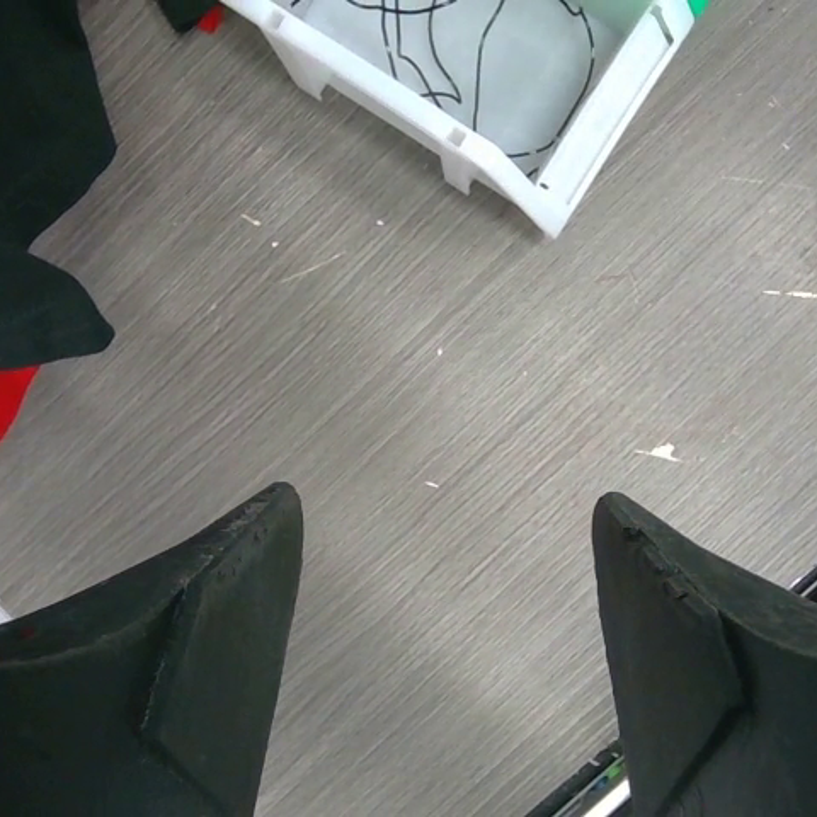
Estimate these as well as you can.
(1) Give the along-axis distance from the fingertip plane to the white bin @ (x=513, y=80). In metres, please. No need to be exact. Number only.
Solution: 0.28
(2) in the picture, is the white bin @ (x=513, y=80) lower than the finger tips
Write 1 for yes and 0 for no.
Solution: 0
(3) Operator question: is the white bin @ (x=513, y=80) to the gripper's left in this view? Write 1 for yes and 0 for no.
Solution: 0
